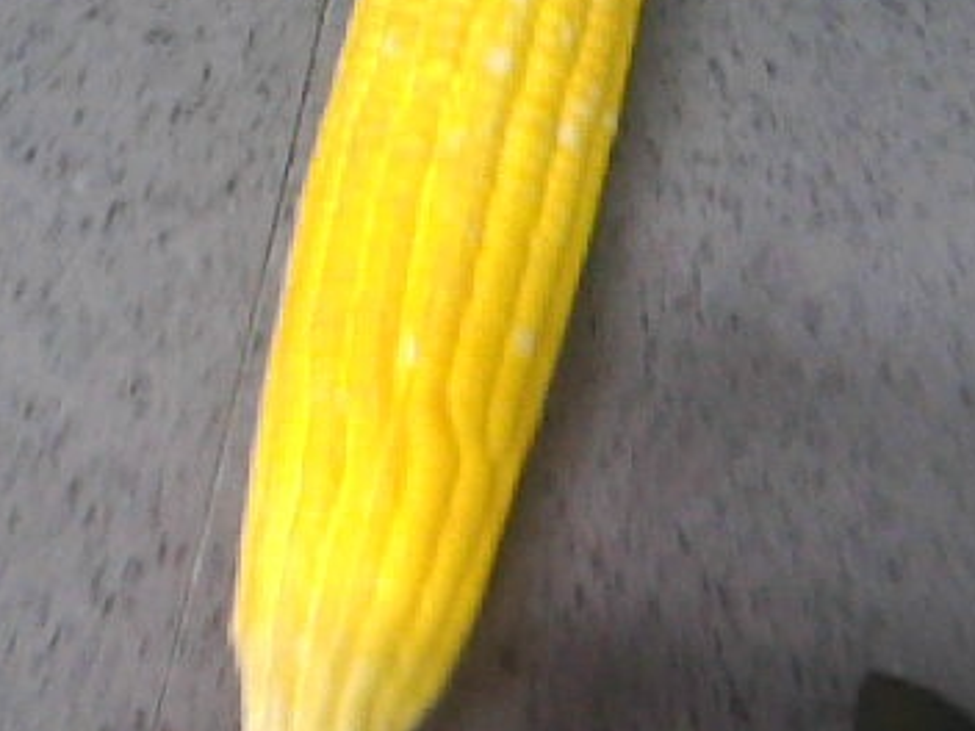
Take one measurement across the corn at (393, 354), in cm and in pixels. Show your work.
Physical span ≈ 4.5 cm
Edge pixels: (278, 325), (544, 392)
Span in pixels = sqrt((544 - 278)^2 + (392 - 325)^2) = 274 px
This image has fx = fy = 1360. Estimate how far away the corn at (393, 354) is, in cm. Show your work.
Distance from the camera = focal length * physical span / span in pixels = 1360 * 4.5 / 274 = 22.3 cm
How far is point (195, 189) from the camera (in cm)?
26.7
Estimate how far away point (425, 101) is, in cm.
22.3
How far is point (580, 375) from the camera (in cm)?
25.7
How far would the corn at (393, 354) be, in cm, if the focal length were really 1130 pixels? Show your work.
Distance from the camera = focal length * physical span / span in pixels = 1130 * 4.5 / 274 = 18.6 cm
